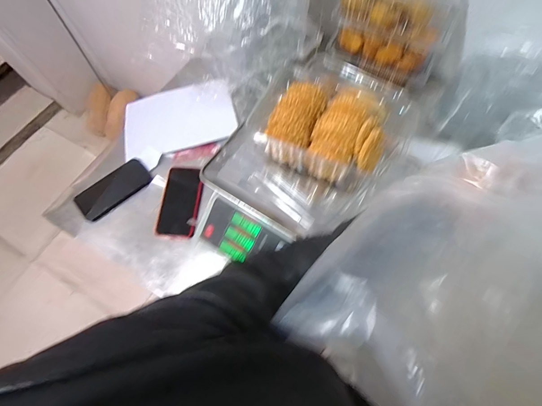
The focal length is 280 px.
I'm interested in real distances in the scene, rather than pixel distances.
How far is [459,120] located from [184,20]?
23.23 inches

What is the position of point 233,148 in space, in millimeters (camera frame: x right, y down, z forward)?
(-66, -99, 507)

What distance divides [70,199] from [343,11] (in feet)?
2.354

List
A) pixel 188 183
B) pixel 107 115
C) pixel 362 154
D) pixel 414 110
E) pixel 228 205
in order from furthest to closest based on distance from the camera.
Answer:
pixel 107 115, pixel 414 110, pixel 188 183, pixel 228 205, pixel 362 154

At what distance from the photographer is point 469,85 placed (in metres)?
0.589

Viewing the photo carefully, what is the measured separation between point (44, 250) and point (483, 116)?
72.72 inches

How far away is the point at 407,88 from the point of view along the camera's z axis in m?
0.711

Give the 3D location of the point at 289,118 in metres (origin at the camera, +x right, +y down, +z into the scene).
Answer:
(0.029, -0.132, 0.441)

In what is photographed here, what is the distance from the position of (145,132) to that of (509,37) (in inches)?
33.48

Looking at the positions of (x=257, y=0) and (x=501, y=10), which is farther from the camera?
(x=501, y=10)

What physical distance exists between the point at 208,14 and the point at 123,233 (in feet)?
1.443

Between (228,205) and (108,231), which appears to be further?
(108,231)

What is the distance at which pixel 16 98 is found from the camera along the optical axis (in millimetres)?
1808

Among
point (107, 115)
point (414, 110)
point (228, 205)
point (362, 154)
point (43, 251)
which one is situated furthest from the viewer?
point (107, 115)

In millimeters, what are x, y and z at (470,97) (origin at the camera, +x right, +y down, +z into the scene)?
(418, -220, 590)

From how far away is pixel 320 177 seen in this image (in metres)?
0.479

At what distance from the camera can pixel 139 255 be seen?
22.40 inches

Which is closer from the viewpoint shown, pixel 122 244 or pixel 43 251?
pixel 122 244

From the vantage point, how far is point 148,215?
23.33 inches

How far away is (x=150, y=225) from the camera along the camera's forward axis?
582 millimetres

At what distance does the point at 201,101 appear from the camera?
67.9 centimetres

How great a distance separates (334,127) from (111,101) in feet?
5.333

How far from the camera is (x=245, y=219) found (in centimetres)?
50.2
